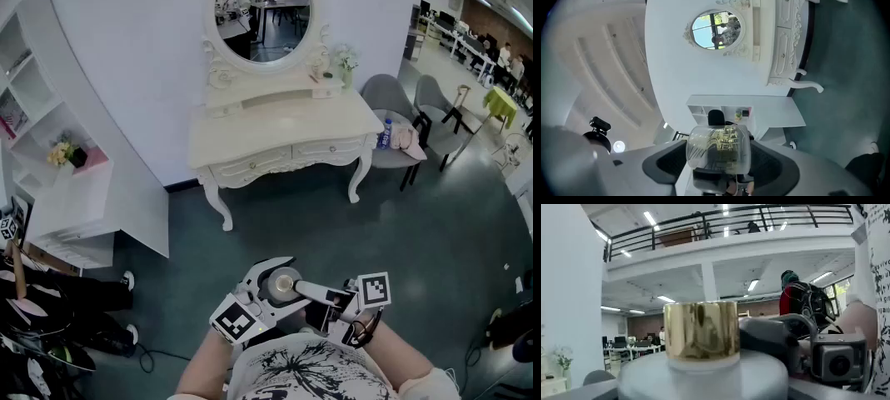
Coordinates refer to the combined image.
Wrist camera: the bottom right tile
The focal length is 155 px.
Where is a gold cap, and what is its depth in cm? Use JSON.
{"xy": [701, 330], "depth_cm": 6.9}
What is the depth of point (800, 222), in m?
3.059
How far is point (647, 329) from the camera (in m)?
6.408
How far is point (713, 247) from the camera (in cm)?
313.5
